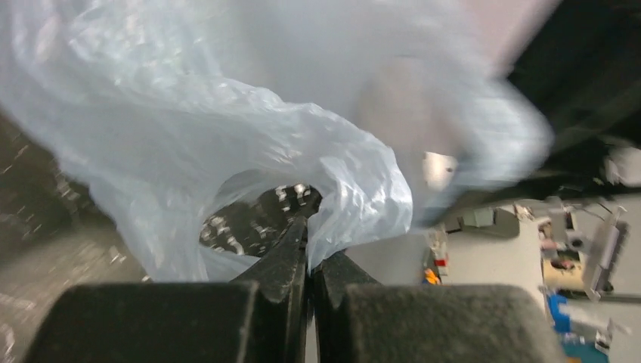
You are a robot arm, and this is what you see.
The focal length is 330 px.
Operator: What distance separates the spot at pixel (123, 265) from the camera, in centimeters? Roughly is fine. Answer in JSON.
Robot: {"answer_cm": 29}
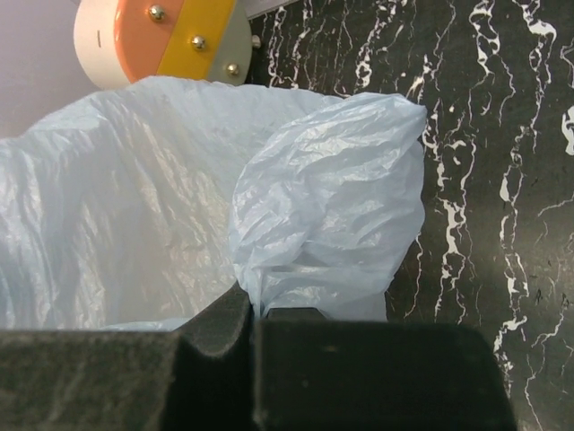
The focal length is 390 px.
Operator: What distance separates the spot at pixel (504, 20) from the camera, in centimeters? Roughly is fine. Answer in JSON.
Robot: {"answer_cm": 46}
